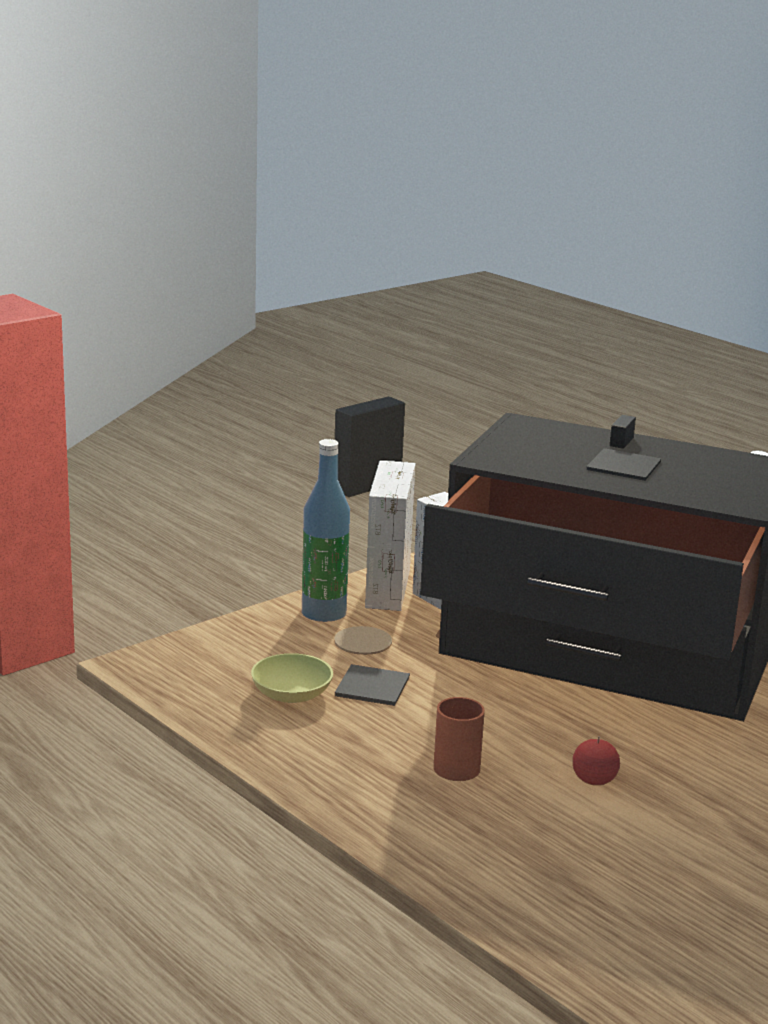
Q1. distance camera point (680, 509)
(in feet)
A1. 7 ft

Q2. At what distance from the camera does the bowl seen at (292, 677) appear, in feet?
A2. 8 ft

Q3. How far back from the lens is the block seen at (622, 431), in feet?
A3. 8 ft

Q4. The block seen at (622, 431) to the coaster seen at (363, 640), how far, in feet?
A4. 2 ft

Q5. From this vantage point, how far off is the coaster seen at (363, 640), in feet?
A5. 8 ft

Q6. The box seen at (389, 535) is how far from the camera, in feet?
A6. 9 ft

Q7. From the camera, how far is point (679, 697), in feet?
A7. 8 ft

